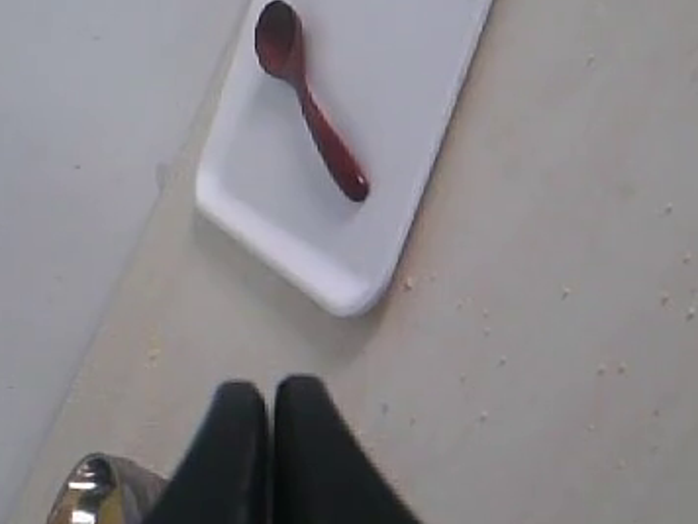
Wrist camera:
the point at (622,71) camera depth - 13 in
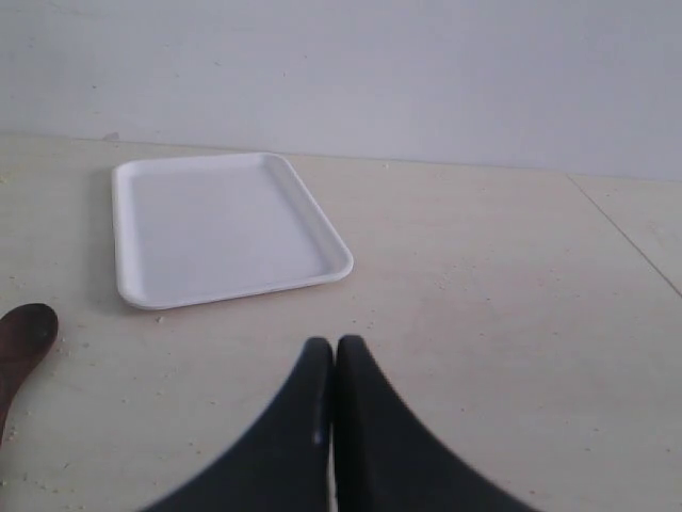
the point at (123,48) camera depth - 24 in
